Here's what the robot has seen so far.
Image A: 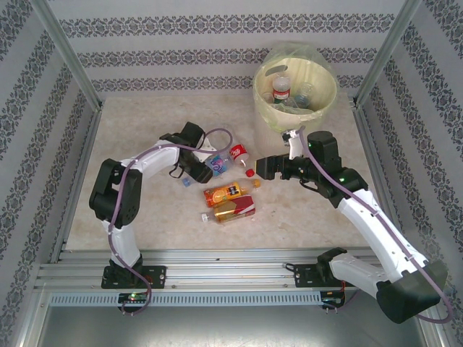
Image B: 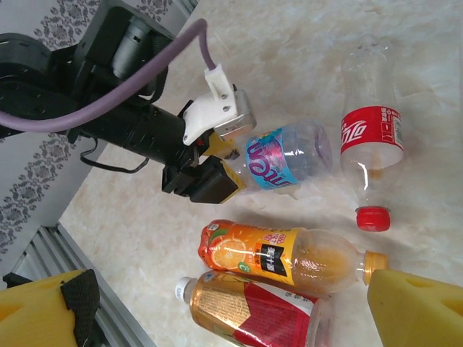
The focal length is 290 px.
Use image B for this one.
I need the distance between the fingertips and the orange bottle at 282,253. 20.3 centimeters
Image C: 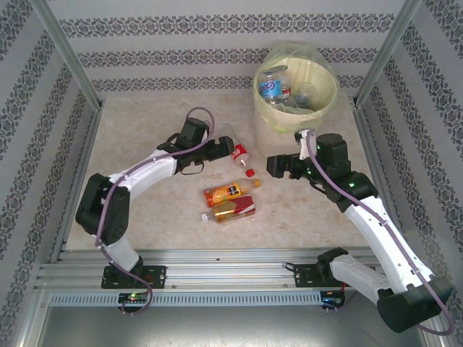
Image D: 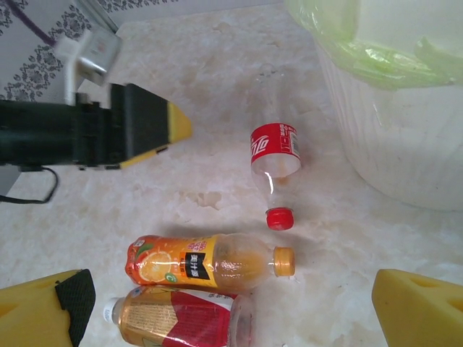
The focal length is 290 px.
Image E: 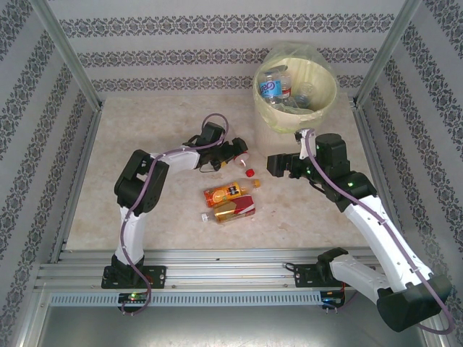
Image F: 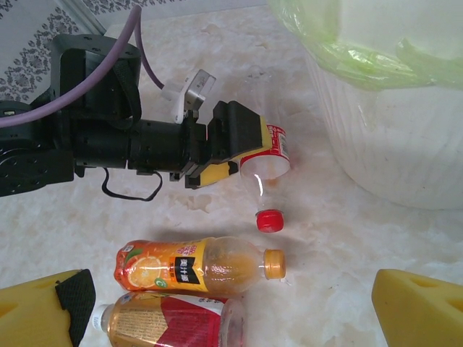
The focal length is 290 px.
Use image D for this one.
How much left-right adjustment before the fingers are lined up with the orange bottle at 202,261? left: 3.1 centimeters
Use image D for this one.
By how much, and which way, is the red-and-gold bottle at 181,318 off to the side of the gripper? left: 5.1 centimeters
